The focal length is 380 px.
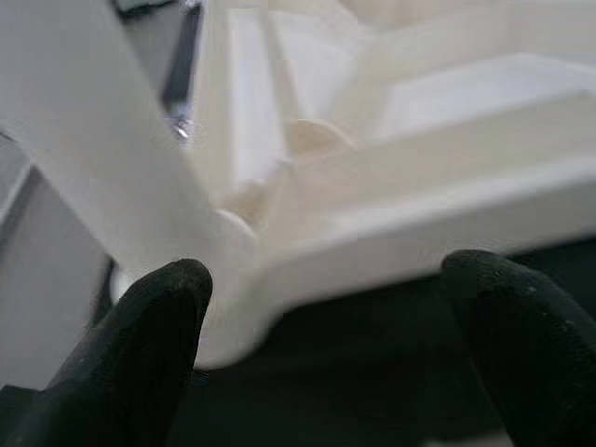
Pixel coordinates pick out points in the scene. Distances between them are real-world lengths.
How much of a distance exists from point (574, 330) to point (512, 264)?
22 mm

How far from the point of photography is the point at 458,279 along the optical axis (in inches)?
3.62

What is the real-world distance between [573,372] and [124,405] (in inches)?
2.78

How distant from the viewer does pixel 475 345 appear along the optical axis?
86mm

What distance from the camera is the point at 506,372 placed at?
75mm

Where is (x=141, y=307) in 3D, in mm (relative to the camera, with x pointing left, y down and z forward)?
(31, 15, 70)

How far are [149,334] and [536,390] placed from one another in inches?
2.70

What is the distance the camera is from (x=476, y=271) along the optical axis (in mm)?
86

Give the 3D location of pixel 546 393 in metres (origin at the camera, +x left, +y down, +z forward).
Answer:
(-0.039, 0.028, 0.064)

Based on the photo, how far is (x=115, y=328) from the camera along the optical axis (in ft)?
0.21

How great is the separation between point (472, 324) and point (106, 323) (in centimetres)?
7.5

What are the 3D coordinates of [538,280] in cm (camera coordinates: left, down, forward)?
(-4.4, 1.0, 7.4)

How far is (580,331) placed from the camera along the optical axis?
0.06m

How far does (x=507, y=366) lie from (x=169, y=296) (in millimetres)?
68

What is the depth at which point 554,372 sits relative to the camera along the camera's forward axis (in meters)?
0.06

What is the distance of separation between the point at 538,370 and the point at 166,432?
0.227 feet

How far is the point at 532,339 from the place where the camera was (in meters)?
0.07

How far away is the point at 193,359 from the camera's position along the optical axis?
3.52 inches
